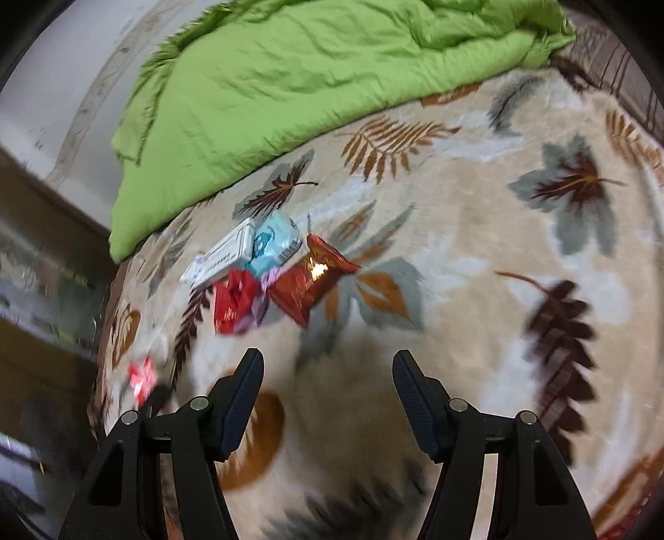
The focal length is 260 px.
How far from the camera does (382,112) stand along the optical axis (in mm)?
306

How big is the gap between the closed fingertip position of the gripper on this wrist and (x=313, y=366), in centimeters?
6.7

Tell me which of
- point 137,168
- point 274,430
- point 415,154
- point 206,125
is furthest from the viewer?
point 137,168

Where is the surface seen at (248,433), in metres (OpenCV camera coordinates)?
(-0.067, 0.125, 0.186)

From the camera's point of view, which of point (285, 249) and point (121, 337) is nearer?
point (285, 249)

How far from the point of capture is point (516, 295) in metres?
0.136

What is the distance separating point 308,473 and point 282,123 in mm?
450

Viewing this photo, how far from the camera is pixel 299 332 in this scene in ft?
0.696

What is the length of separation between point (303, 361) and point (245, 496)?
13.6 cm

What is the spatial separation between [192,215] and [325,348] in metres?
0.410

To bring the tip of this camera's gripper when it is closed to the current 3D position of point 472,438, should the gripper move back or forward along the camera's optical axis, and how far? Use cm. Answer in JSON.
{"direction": "back", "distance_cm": 7.3}

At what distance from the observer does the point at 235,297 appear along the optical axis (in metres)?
0.219

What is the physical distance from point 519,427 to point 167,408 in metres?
0.338

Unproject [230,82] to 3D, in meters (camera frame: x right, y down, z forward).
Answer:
(-0.185, -0.393, 0.346)

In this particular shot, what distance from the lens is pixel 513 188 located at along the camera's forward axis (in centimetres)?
16.6

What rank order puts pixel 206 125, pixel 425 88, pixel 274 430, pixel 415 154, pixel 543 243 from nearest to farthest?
pixel 543 243 → pixel 274 430 → pixel 415 154 → pixel 425 88 → pixel 206 125

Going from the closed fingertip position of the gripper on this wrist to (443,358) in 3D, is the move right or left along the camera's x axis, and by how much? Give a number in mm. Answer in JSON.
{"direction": "right", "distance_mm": 72}

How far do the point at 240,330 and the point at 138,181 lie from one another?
49.2 cm

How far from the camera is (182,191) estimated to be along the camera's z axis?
0.428m

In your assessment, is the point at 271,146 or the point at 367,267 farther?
the point at 271,146

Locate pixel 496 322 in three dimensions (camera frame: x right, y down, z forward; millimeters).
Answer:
(109, 23, 136)

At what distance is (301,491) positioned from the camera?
0.465ft

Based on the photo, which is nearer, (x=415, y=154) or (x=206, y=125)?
(x=415, y=154)

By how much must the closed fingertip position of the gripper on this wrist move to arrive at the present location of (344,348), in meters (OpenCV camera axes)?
(0.012, 0.009, 0.056)

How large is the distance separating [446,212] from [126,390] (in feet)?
1.741

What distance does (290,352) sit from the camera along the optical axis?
20.7 centimetres

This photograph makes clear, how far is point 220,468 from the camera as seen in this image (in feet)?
0.586
